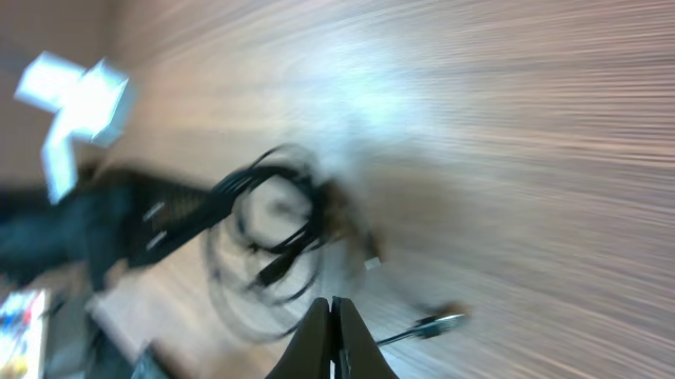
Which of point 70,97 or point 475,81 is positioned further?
point 475,81

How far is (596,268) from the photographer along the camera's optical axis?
0.613ft

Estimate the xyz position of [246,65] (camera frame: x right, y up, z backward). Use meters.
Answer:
(-0.106, 0.148, -0.411)

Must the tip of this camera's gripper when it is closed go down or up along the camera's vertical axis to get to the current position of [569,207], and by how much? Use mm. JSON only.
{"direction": "up", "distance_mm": 24}

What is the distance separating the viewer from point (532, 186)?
209 mm

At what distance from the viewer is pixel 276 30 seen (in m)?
0.378

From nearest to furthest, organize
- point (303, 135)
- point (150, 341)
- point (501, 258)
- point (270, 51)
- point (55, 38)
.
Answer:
point (501, 258)
point (303, 135)
point (270, 51)
point (150, 341)
point (55, 38)

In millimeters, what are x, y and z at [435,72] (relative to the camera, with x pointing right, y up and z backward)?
(75, 87, -254)

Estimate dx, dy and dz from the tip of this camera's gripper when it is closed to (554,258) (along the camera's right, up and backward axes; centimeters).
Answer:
(13.0, -0.6, -10.5)

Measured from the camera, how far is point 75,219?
0.618 feet

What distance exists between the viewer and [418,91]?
26.2cm

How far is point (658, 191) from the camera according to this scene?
0.565ft

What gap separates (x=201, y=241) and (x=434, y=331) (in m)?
0.331

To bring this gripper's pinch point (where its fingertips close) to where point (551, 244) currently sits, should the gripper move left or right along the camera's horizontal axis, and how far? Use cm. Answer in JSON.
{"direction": "right", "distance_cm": 12.9}

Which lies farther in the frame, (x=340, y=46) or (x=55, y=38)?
(x=55, y=38)

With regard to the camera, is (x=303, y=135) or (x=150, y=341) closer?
(x=303, y=135)

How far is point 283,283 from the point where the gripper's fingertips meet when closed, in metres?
0.268

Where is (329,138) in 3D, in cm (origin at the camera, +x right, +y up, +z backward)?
(-0.4, 4.7, -31.8)

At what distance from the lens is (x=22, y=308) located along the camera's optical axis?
156.1 cm

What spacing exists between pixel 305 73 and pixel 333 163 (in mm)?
102

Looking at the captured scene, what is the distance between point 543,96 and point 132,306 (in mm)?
690

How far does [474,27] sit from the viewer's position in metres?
0.236

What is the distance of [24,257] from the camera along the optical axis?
0.618 feet

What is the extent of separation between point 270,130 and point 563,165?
0.274 meters

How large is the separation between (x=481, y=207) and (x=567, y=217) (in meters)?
0.049

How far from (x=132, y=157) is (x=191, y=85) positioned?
0.764 ft

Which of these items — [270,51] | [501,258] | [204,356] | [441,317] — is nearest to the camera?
[501,258]
